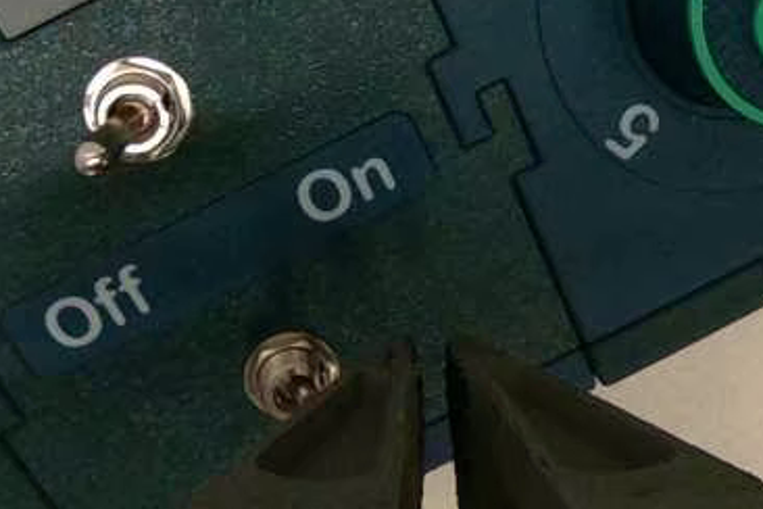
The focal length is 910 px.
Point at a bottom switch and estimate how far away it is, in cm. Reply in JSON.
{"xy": [290, 376], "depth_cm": 15.6}
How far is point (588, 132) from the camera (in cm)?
15.4
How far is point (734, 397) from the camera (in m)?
0.285
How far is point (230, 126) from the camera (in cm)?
14.4
